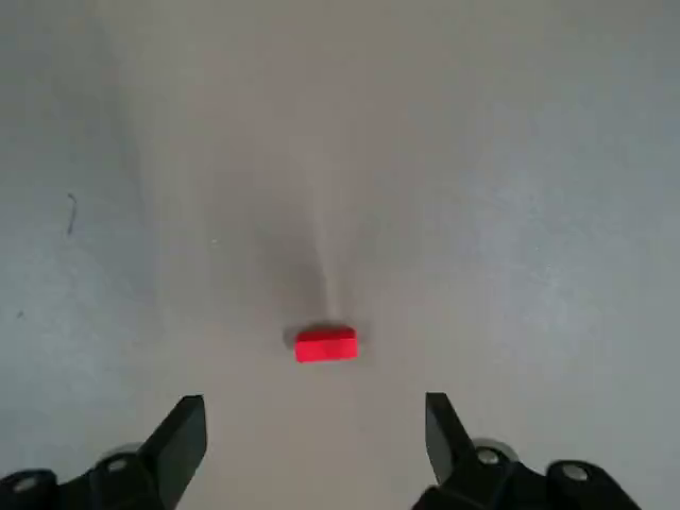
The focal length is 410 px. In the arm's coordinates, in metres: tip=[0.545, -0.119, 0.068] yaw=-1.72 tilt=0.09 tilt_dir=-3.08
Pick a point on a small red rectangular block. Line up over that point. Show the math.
Small red rectangular block: at (324, 344)
Where the gripper would land: (322, 342)
Offset right in the image: about 0.000 m
Offset up in the image: about -0.002 m
Image right, in the arm's axes = (cos(yaw), sin(yaw)) = (cos(-1.72), sin(-1.72)) = (-0.149, -0.989)
Image up, in the arm's axes = (-sin(yaw), cos(yaw)) = (0.989, -0.149)
Move = offset right * image right + offset up * image up = 0.000 * (-0.149, -0.989) + (-0.002) * (0.989, -0.149) = (-0.002, 0.000) m
New position = tip + move = (0.545, -0.119) + (-0.002, 0.000) = (0.543, -0.119) m
Distance to move = sqrt((-0.002)^2 + 0.000^2) = 0.002 m
Lined up already (within 0.02 m)? 0.002 < 0.02, so yes
